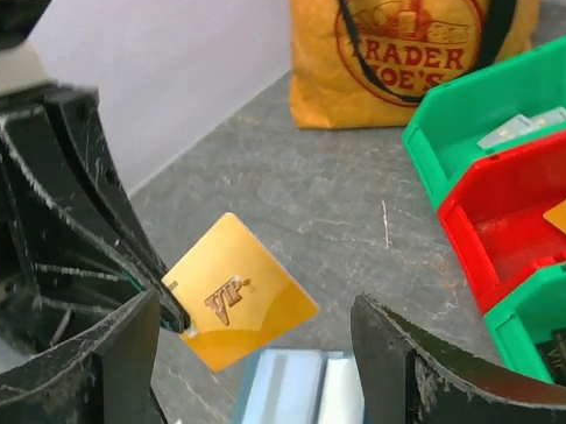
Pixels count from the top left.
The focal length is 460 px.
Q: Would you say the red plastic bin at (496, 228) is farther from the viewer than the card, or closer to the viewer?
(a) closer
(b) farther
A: b
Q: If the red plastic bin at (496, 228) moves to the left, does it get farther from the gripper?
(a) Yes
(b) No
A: b
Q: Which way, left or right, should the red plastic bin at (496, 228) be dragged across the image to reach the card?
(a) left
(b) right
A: a
